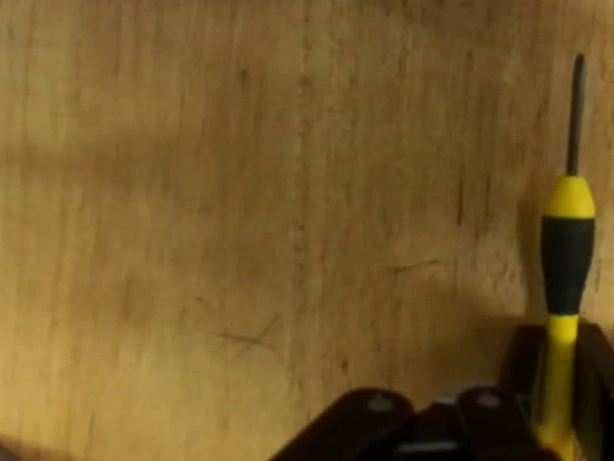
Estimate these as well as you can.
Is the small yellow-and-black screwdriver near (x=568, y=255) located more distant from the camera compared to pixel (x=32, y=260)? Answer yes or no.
No.

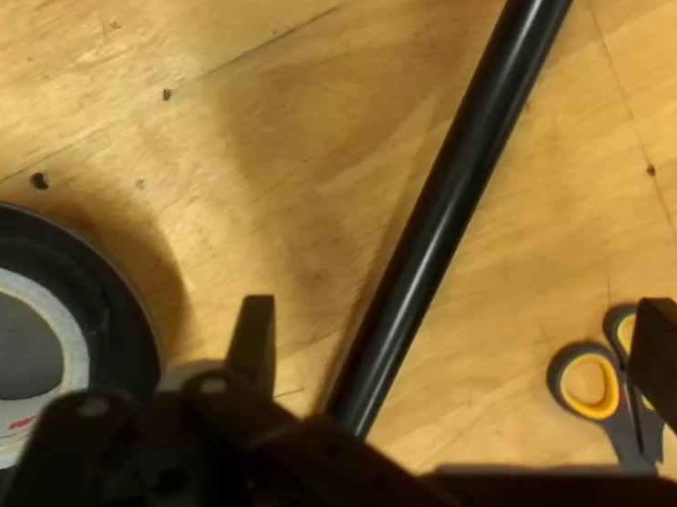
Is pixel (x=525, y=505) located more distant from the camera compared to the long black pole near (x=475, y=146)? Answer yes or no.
No.

